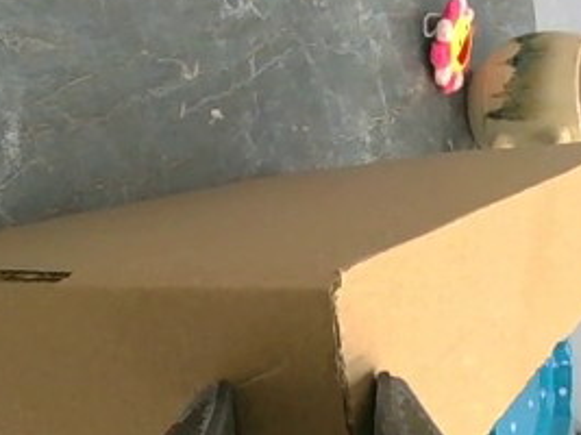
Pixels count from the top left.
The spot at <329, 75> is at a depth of 49 cm.
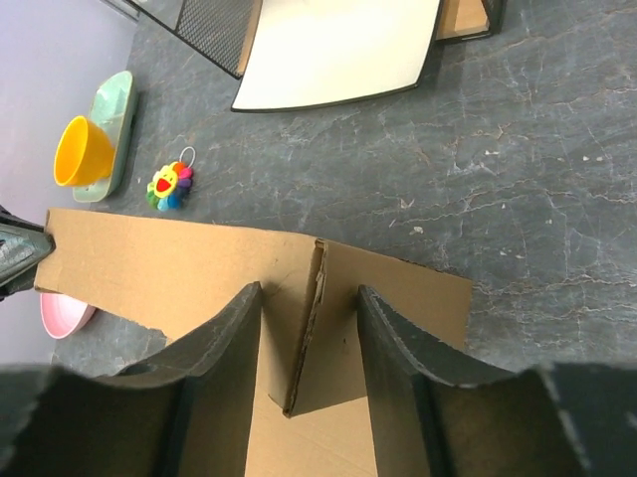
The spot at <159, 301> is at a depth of 19 cm.
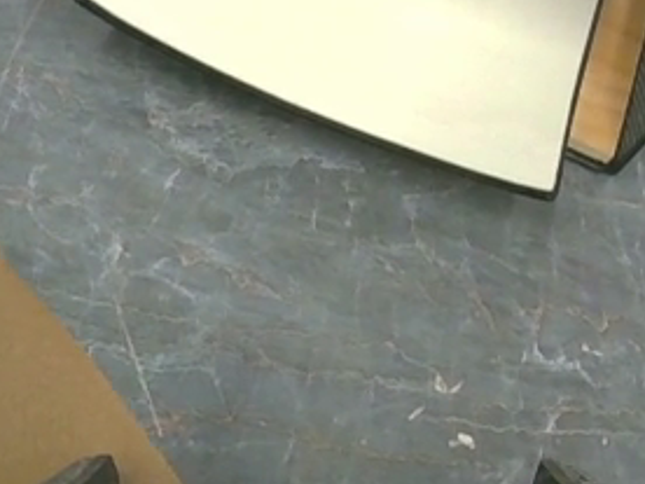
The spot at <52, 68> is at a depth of 41 cm.
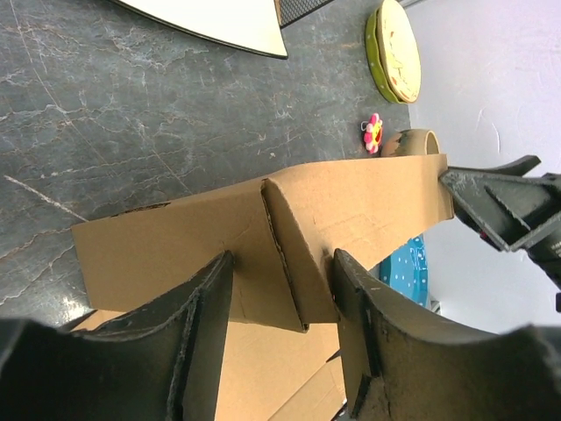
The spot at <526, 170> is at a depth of 36 cm.
